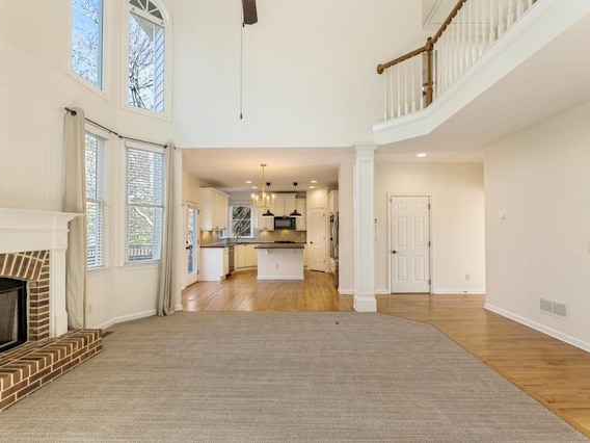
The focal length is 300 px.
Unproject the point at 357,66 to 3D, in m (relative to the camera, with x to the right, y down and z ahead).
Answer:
(1.02, -2.52, 4.78)

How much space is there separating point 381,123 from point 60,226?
174 inches

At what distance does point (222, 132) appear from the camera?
482 centimetres

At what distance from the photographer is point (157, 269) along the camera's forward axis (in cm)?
467

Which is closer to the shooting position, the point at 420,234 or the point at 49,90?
the point at 49,90

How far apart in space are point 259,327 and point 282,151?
9.44 feet

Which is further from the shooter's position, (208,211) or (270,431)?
(208,211)

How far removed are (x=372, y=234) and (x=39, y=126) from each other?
14.6 ft

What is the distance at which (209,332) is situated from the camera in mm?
3798

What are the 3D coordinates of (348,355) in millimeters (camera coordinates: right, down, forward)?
(561, 1393, 3076)

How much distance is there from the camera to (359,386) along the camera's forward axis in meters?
2.45

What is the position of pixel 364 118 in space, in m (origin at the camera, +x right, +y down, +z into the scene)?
(1.13, -1.68, 4.80)

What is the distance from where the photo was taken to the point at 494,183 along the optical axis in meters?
4.77

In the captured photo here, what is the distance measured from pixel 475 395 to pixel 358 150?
3591 millimetres

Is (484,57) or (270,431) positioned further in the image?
(484,57)

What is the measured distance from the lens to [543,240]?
381 cm

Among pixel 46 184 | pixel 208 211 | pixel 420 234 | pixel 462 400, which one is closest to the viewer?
pixel 462 400

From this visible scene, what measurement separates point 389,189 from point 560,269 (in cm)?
310

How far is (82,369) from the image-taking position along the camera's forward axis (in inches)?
110

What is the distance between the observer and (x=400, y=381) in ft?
8.31

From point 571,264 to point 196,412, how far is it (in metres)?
4.24

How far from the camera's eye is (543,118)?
12.1 feet

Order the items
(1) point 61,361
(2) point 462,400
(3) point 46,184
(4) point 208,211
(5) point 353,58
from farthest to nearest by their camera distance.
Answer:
(4) point 208,211, (5) point 353,58, (3) point 46,184, (1) point 61,361, (2) point 462,400
